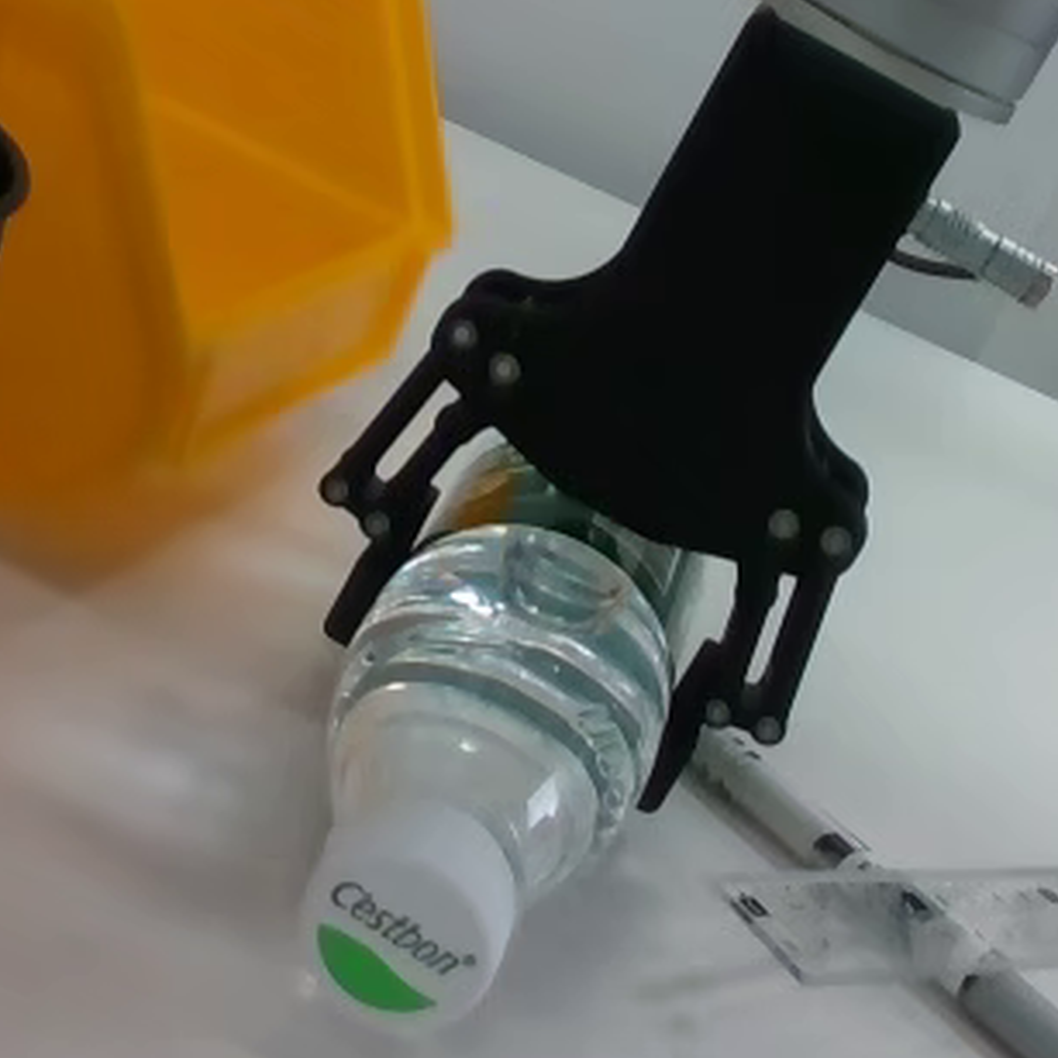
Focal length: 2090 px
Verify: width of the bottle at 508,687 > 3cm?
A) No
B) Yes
B)
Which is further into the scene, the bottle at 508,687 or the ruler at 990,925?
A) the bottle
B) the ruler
B)
